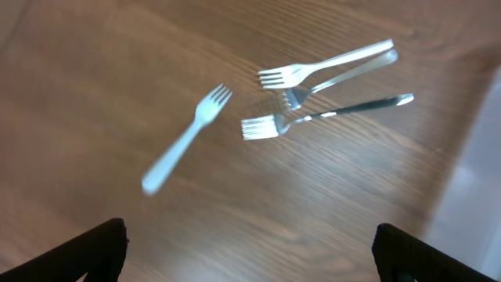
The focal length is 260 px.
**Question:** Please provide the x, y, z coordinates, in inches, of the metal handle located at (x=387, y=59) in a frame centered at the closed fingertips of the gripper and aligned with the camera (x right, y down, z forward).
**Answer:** (6.5, -5.3, 8.3)

